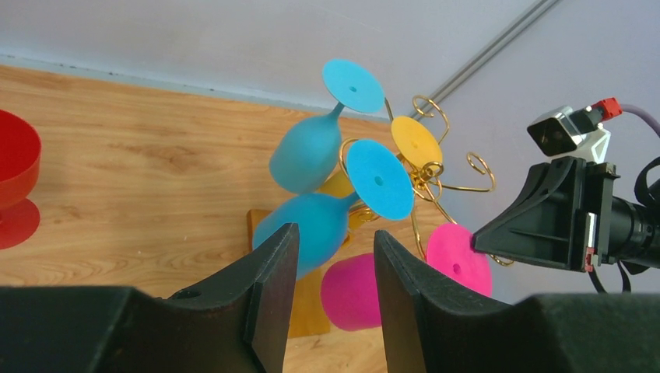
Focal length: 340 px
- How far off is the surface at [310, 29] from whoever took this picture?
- 64.8 centimeters.
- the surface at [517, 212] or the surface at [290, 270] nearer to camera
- The surface at [290, 270].
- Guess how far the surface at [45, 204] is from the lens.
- 42.7 centimeters.
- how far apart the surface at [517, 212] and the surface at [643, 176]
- 13.6 centimeters.
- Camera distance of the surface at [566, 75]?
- 75.1 centimeters.
